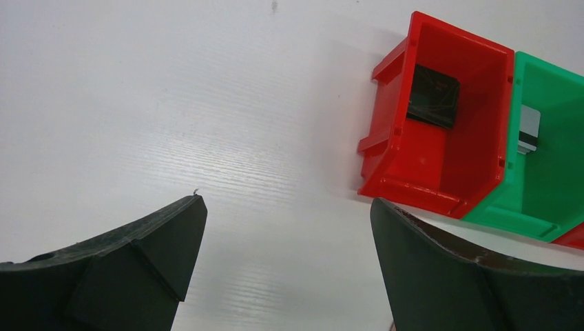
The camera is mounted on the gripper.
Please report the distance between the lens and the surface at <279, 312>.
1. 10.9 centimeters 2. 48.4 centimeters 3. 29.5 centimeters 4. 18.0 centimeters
3
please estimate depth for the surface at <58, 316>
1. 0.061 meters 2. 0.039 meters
1
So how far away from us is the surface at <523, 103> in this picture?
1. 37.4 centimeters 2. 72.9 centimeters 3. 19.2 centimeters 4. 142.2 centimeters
1
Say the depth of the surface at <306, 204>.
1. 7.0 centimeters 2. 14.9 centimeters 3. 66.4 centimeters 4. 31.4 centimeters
4
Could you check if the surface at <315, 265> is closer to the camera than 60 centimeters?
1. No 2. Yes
2
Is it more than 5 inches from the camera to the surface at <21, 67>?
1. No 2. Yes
2
